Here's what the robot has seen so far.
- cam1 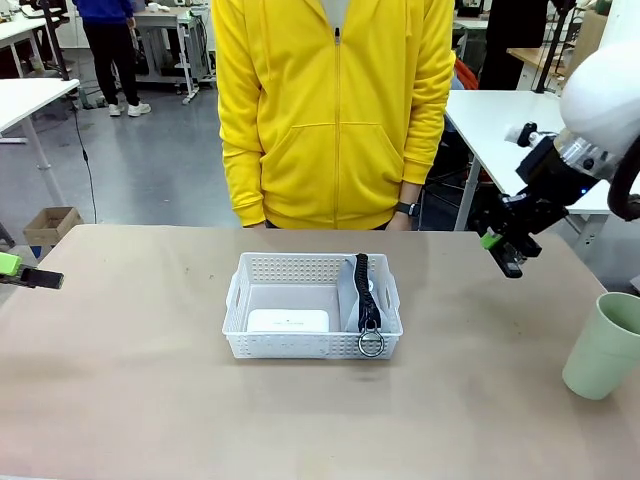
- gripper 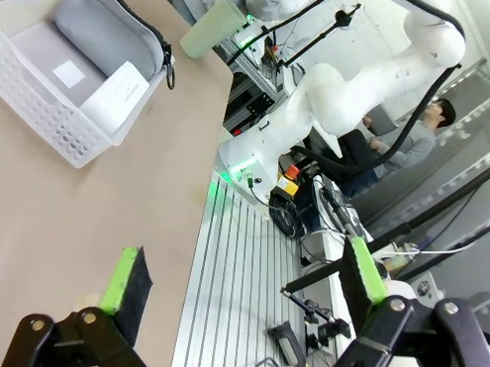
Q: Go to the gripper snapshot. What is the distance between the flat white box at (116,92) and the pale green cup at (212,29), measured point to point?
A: 20.6 in or so.
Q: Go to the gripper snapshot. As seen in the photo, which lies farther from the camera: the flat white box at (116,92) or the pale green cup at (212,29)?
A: Looks like the pale green cup.
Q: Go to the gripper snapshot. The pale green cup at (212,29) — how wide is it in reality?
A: Something like 3.2 in.
